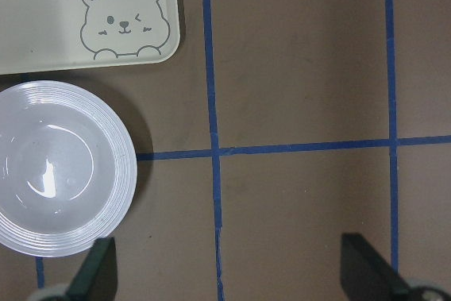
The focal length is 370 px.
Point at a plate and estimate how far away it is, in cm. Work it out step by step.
Pixel: (48, 162)
Opposite edges: (47, 81), (47, 256)
Size in pixels = 256 − 81 = 175 px
Real size ≈ 22.4 cm
Depth = focal length × real size / size in pixels = 370 × 22.4 / 175 = 47.4 cm
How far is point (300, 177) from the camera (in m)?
0.493
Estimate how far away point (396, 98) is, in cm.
48.7
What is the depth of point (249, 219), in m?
0.496
